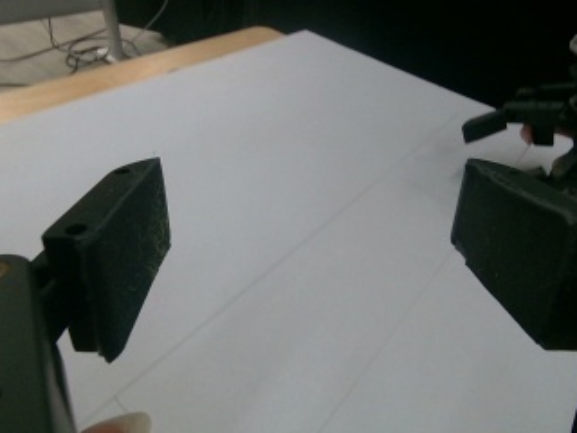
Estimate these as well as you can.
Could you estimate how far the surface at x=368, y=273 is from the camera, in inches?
11.5
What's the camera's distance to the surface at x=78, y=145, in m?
0.362
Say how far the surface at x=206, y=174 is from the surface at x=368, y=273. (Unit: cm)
16.8
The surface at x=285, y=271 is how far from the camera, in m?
0.284
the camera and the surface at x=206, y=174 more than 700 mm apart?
Nope.
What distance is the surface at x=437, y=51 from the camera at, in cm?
112.0
